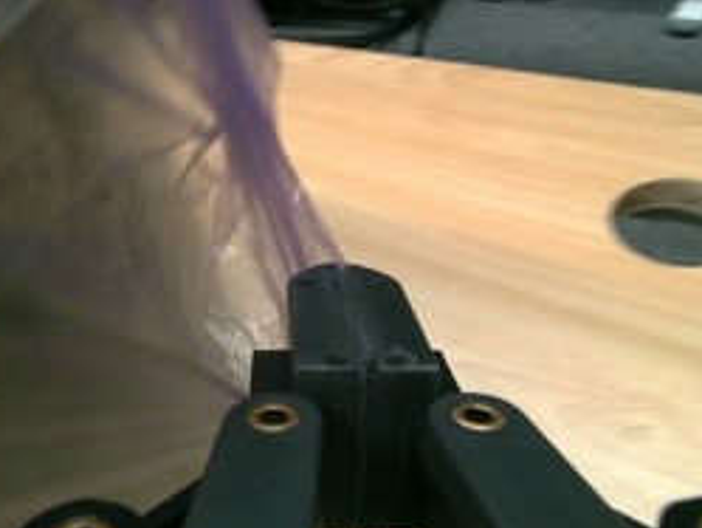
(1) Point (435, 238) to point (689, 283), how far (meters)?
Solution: Approximately 0.098 meters.
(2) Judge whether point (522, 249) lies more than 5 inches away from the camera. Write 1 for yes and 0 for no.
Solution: 1
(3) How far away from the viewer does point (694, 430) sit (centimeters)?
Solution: It's about 20.7 centimeters away.
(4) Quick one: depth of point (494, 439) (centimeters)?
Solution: About 6.8 centimeters.
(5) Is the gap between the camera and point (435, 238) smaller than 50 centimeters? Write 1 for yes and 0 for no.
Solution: 1
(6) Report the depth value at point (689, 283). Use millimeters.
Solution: Its depth is about 243 millimeters.
